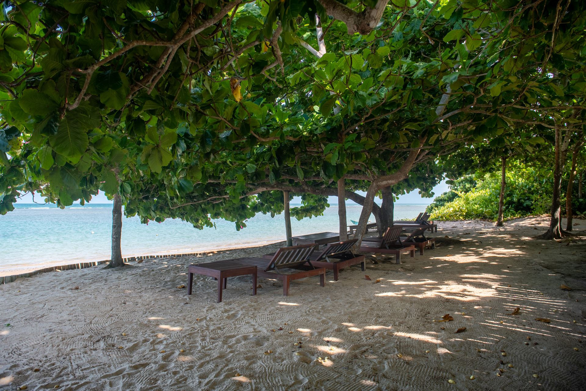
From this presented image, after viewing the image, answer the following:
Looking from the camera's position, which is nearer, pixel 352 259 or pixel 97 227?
pixel 352 259

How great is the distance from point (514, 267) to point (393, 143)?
3531mm

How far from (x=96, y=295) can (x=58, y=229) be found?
1582 inches

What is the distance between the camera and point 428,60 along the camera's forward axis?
6438mm

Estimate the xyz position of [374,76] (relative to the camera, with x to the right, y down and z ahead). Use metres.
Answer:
(1.32, -1.94, 5.36)

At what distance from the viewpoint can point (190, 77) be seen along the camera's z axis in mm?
2527

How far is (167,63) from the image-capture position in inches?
82.7

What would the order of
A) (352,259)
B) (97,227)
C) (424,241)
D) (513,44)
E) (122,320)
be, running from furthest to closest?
(97,227)
(424,241)
(352,259)
(122,320)
(513,44)

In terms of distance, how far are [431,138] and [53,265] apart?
1695 centimetres

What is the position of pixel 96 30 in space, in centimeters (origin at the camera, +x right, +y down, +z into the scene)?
(-112, -94, 188)

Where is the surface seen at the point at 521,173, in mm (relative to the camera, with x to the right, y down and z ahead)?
(11725, -1128, 16906)

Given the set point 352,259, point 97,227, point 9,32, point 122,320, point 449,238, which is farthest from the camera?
point 97,227

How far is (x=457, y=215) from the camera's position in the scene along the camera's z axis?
18422mm

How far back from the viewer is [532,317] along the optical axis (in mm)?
3877

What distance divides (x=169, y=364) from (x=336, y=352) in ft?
5.25

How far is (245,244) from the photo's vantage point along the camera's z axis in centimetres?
2089

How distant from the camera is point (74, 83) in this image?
204cm

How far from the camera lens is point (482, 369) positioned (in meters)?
2.81

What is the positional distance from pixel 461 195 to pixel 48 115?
76.0 ft

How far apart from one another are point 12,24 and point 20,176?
299 centimetres

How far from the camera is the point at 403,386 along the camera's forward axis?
2.61m

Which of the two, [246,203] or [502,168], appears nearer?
[246,203]

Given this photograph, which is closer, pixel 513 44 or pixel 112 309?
pixel 513 44
